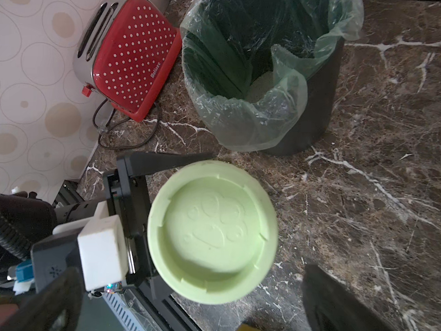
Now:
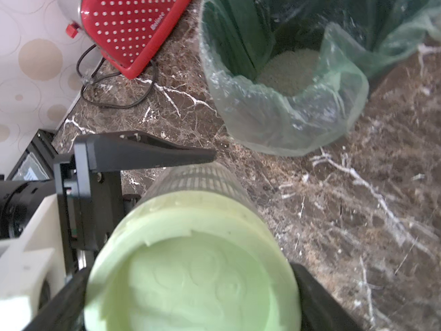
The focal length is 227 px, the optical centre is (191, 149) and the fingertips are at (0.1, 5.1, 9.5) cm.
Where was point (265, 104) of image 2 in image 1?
[238, 111]
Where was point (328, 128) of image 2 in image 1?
[285, 119]
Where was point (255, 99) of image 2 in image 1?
[230, 110]
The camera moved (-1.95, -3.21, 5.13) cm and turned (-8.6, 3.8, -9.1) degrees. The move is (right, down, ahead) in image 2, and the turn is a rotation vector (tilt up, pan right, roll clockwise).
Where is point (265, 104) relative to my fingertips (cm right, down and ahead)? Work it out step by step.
Match in image 1: (238, 111)
Lens distortion: small
Without the rotation = (238, 111) rotated by (8.6, -3.8, 9.1) degrees = (232, 83)
Disparity in x = 232 - 265 = -33 px
Pixels from centre = 232 - 191 = 41 px
Depth = (focal length * move right - pixels from centre * move ahead) / disparity = (227 * (-1.95) - 41 * 5.13) / (-33) = (-442.65 - 210.33) / (-33) = -652.98 / (-33) = 19.8 cm
Right of the camera ~ 6.5 cm
Down from the camera ~ -3.7 cm
From the fingertips = (right, down, depth) - fingertips = (6.5, -3.7, 19.8) - (0.1, 5.1, 9.5) = (6.4, -8.8, 10.3) cm
If I closed now, would that point be between the fingertips? no
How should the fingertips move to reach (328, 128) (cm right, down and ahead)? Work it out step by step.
Match in image 1: (285, 119)
Lens distortion: small
Without the rotation = (285, 119) rotated by (8.6, -3.8, 9.1) degrees = (276, 99)
Disparity in x = 276 - 328 = -52 px
Pixels from centre = 276 - 191 = 85 px
Depth = (focal length * move right - pixels from centre * move ahead) / disparity = (227 * (-1.95) - 85 * 5.13) / (-52) = (-442.65 - 436.05) / (-52) = -878.7 / (-52) = 16.9 cm
Right of the camera ~ 10.2 cm
Down from the camera ~ -1.4 cm
From the fingertips = (right, down, depth) - fingertips = (10.2, -1.4, 16.9) - (0.1, 5.1, 9.5) = (10.1, -6.5, 7.4) cm
If I closed now, would that point be between the fingertips? no
